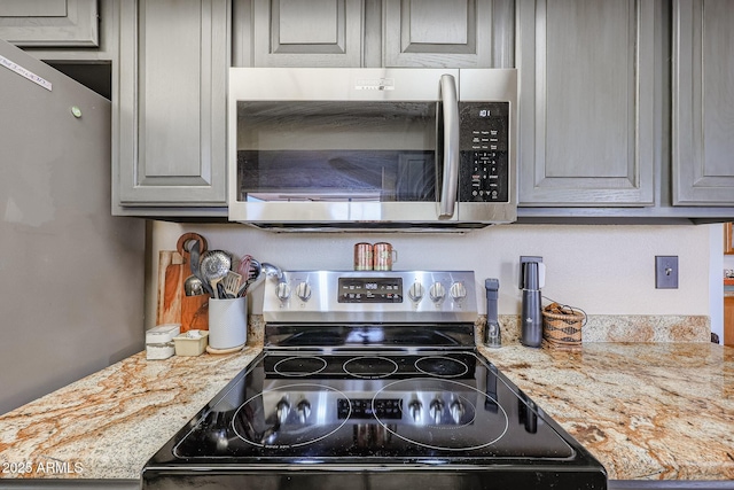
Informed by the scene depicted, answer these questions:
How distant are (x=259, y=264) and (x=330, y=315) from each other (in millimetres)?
302

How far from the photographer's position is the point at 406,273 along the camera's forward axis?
3.77ft

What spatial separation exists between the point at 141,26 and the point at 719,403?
1734mm

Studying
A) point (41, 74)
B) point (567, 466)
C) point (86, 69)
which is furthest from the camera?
point (86, 69)

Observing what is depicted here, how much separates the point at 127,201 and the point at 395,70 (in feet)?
2.70

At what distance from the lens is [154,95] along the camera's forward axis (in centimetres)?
95

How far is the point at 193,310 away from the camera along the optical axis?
121 cm

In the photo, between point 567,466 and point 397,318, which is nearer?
point 567,466

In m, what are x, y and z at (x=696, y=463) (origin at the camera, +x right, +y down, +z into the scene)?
(0.55, 0.36, 0.56)

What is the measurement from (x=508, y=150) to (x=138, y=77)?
104cm

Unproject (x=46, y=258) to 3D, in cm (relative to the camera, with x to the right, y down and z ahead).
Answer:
(-80, 3, 84)

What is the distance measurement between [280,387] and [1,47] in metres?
0.98

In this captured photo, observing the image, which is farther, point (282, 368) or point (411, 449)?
point (282, 368)

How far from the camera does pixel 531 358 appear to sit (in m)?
1.06

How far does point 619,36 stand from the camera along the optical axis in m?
0.95

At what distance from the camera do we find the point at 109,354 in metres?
1.04

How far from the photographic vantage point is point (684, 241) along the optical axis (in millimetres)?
1262

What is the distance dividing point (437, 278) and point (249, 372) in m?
0.65

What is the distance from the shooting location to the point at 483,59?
37.6 inches

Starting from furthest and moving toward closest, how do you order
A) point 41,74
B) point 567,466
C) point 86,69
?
point 86,69 → point 41,74 → point 567,466

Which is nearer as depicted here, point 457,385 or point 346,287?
point 457,385

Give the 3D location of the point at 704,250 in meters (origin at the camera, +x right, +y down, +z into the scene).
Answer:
(1.26, 0.02, 1.26)

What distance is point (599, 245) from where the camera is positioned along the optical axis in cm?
127
